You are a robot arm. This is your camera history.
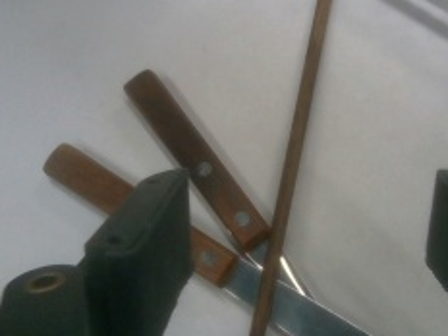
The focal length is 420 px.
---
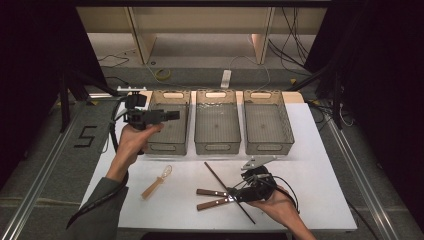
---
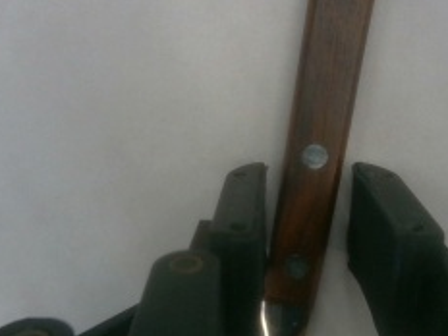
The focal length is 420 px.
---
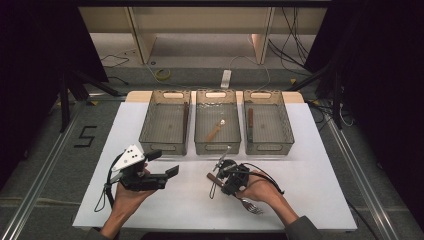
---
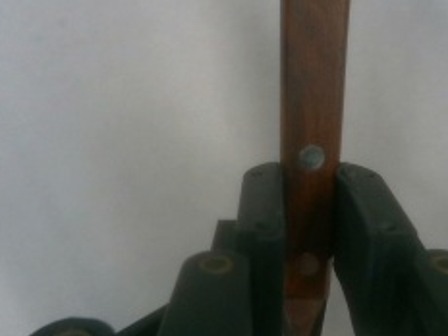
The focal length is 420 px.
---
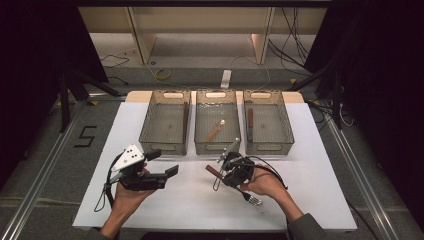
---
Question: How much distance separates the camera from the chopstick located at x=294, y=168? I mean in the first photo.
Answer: around 17.3 centimeters

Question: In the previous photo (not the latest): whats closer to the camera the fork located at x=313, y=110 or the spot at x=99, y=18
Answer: the fork located at x=313, y=110

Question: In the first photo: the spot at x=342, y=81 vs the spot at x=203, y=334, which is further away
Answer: the spot at x=342, y=81

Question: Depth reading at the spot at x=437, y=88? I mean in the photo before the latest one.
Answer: around 13.1 centimeters

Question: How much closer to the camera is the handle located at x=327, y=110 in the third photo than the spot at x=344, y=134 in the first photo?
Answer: 9.2 centimeters

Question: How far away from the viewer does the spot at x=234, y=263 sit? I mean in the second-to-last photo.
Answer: around 6.9 centimeters

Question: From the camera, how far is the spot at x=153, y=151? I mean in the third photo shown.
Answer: around 11.5 centimeters

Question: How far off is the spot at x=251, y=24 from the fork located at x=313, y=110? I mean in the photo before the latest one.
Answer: around 7.4 centimeters

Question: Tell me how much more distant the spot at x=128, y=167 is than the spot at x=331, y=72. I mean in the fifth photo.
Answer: around 7.0 centimeters

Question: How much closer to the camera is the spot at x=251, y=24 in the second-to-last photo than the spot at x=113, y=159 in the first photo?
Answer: 5.3 centimeters

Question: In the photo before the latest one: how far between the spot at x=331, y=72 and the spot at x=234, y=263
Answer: around 4.0 centimeters

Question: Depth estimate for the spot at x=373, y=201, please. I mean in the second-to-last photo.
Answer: around 7.6 centimeters

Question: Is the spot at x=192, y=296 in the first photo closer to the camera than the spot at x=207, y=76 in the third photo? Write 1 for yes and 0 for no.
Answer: 0

